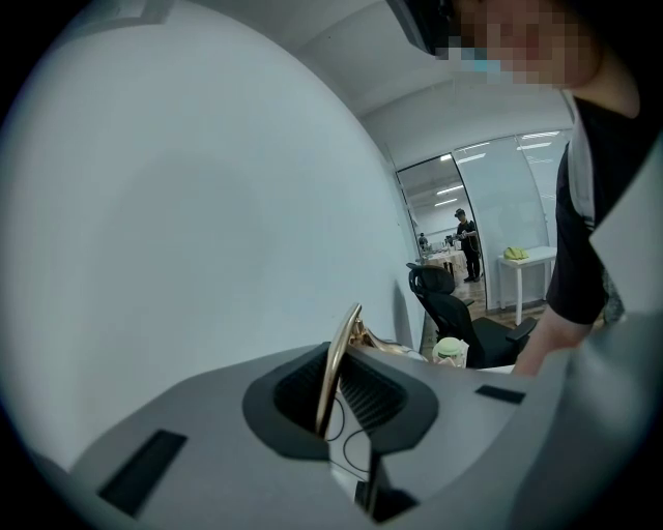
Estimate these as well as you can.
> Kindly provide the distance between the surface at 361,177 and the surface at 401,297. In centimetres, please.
Around 79.5 cm.
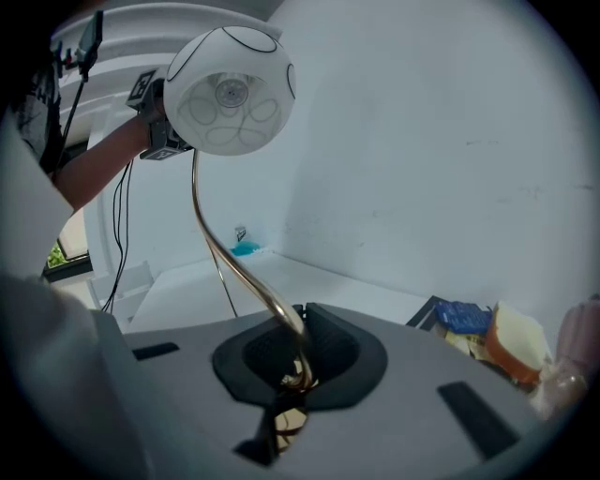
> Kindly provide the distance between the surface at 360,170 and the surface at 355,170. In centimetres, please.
Around 1.3 cm.
